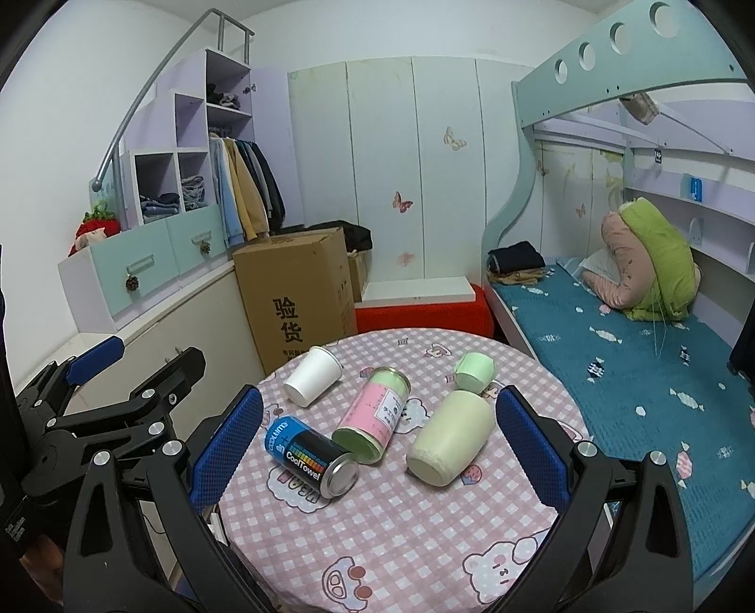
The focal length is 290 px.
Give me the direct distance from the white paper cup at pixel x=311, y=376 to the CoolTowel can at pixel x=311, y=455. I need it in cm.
17.4
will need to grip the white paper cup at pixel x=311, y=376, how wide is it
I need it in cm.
6.2
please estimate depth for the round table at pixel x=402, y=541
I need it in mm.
232
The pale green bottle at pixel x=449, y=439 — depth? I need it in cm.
28.4
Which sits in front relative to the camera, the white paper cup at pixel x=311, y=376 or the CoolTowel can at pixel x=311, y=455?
CoolTowel can
